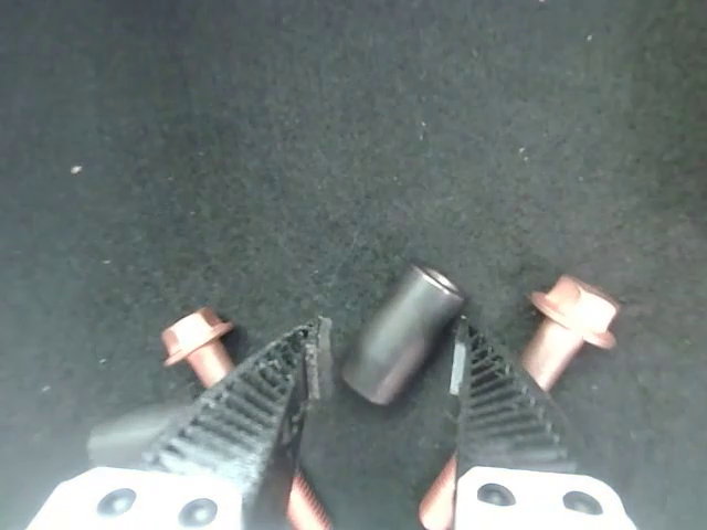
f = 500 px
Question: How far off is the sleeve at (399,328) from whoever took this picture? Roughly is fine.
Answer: around 0.12 m

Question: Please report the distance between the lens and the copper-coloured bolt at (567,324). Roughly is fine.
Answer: around 0.11 m

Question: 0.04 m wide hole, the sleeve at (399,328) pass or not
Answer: yes

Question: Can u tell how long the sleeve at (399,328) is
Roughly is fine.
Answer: around 0.04 m

